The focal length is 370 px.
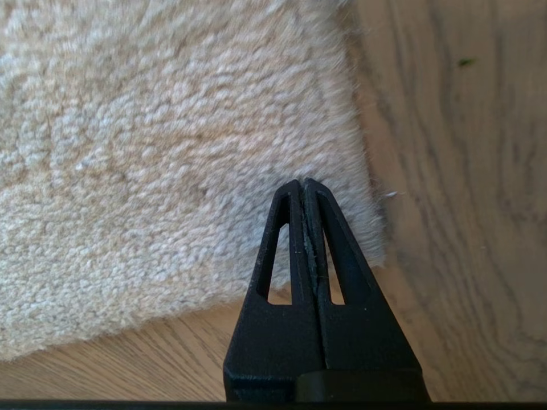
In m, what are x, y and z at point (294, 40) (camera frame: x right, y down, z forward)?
(0.006, -0.046, 0.104)

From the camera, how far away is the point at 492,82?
0.116 meters

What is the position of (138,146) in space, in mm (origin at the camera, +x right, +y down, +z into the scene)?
(-45, -19, 122)

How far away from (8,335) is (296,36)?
0.656 feet

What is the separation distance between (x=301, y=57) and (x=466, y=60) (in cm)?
5.0

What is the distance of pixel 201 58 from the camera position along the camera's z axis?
4.16 inches

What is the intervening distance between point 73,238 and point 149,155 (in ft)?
0.177

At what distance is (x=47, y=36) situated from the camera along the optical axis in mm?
100

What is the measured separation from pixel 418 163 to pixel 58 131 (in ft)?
0.405

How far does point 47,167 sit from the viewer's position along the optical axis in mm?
125

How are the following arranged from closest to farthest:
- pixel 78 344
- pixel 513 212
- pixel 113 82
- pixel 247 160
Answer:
pixel 113 82 < pixel 247 160 < pixel 513 212 < pixel 78 344

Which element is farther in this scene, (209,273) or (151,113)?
(209,273)

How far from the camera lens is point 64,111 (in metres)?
0.113

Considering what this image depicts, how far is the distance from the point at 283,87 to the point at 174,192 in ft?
0.182

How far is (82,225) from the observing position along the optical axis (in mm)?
142

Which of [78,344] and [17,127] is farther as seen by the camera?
[78,344]

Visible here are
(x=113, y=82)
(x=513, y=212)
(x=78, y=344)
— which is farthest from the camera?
(x=78, y=344)

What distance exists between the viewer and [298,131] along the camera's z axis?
0.123 m

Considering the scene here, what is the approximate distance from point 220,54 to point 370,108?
0.163ft

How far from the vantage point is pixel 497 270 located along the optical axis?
0.602 ft

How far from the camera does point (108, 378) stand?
231mm

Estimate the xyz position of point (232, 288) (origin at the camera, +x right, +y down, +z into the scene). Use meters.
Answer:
(-0.020, 0.040, 0.172)
